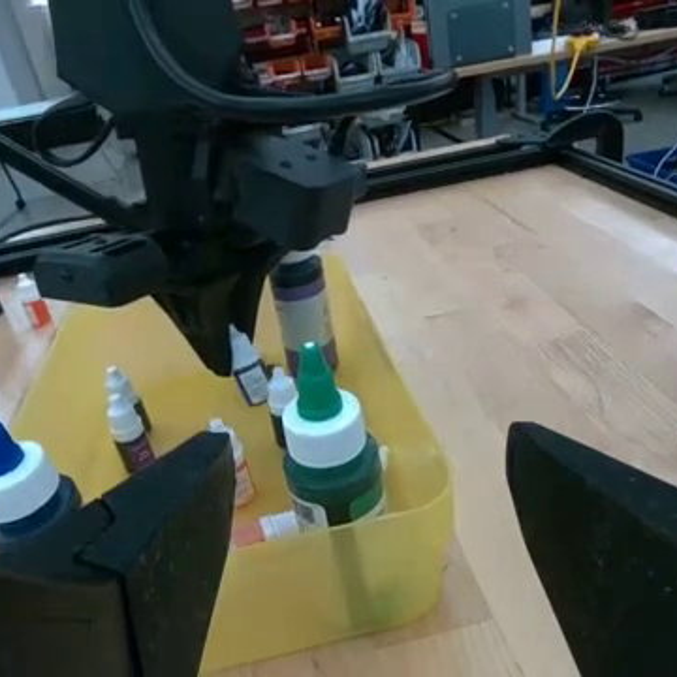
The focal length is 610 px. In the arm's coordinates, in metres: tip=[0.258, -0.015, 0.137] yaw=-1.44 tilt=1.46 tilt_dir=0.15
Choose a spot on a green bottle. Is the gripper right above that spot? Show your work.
Green bottle: pixel (331, 461)
Spot straight below the gripper: below the picture
Offset right in the picture: about -0.015 m
Offset up in the picture: about 0.065 m
Picture right, in the arm's axes = (cos(yaw), sin(yaw)) = (cos(-1.44), sin(-1.44)) = (0.130, -0.991)
Picture up, in the arm's axes = (-sin(yaw), cos(yaw)) = (0.991, 0.130)
Move = offset right * picture right + offset up * picture up = -0.015 * (0.130, -0.991) + 0.065 * (0.991, 0.130) = (0.062, 0.023) m
Target = tip + move = (0.258, -0.015) + (0.062, 0.023) = (0.320, 0.008) m
Length of the move = sqrt(0.062^2 + 0.023^2) = 0.066 m
Lined up (within 0.02 m)? 0.066 >= 0.02, so no
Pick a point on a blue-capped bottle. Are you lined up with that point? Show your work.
Blue-capped bottle: pixel (25, 497)
Spot straight below the gripper: below the picture
Offset right in the picture: about -0.121 m
Offset up in the picture: about 0.070 m
Picture right, in the arm's axes = (cos(yaw), sin(yaw)) = (cos(-1.44), sin(-1.44)) = (0.130, -0.991)
Picture up, in the arm's axes = (-sin(yaw), cos(yaw)) = (0.991, 0.130)
Move = offset right * picture right + offset up * picture up = -0.121 * (0.130, -0.991) + 0.070 * (0.991, 0.130) = (0.054, 0.129) m
Target = tip + move = (0.258, -0.015) + (0.054, 0.129) = (0.312, 0.114) m
Length of the move = sqrt(0.054^2 + 0.129^2) = 0.140 m
Lined up (within 0.02 m)? 0.140 >= 0.02, so no
